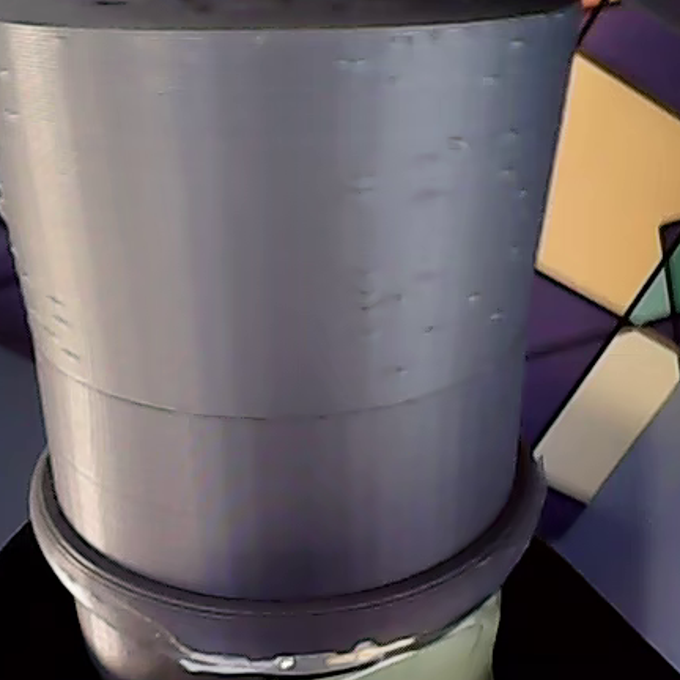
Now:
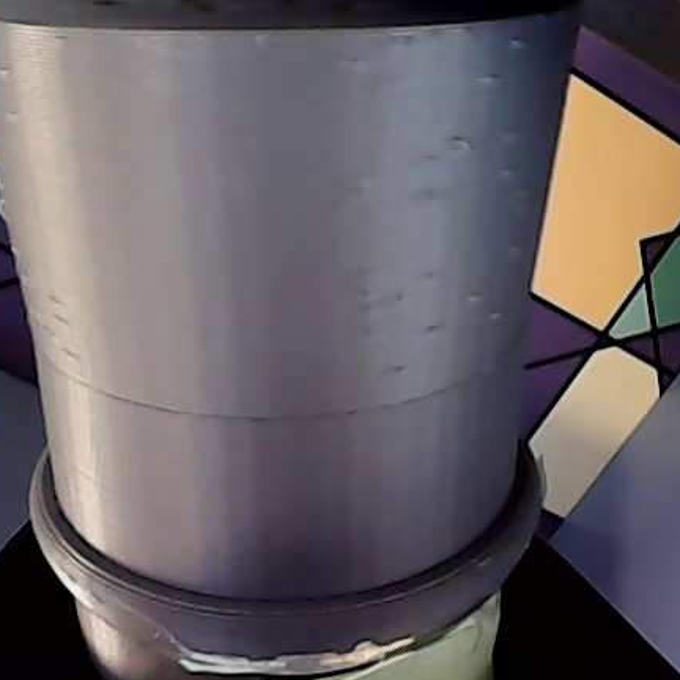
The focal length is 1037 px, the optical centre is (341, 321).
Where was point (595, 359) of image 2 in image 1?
[616, 343]
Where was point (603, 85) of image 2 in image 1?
[613, 70]
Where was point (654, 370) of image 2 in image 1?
[673, 354]
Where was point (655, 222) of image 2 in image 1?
[673, 207]
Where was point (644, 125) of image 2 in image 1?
[661, 110]
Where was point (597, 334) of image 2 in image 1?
[617, 318]
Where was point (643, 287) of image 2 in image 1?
[662, 271]
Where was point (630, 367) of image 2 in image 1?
[650, 351]
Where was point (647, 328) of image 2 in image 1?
[667, 312]
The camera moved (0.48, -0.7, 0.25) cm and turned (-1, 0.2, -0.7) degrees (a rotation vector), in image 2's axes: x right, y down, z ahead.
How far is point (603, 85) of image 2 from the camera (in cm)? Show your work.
Match in image 1: (613, 70)
Lens distortion: small
Corrected for the turn = (613, 70) rotated by (1, -0.2, 0.7) degrees = (613, 54)
Parallax in y = 54 - 85 = -31 px
Pixels from centre = 54 - 321 = -267 px
Depth = (focal length * move down - pixels from centre * move ahead) / parallax = (1037 * (-0.7) - (-267) * 0.25) / (-31) = (-725.9 - (-66.75)) / (-31) = -659.15 / (-31) = 21.3 cm
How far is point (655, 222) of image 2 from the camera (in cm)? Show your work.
Match in image 1: (673, 207)
Lens distortion: small
Corrected for the turn = (673, 207) rotated by (1, -0.2, 0.7) degrees = (671, 193)
Parallax in y = 193 - 222 = -29 px
Pixels from centre = 193 - 321 = -128 px
Depth = (focal length * move down - pixels from centre * move ahead) / parallax = (1037 * (-0.7) - (-128) * 0.25) / (-29) = (-725.9 - (-32)) / (-29) = -693.9 / (-29) = 23.9 cm
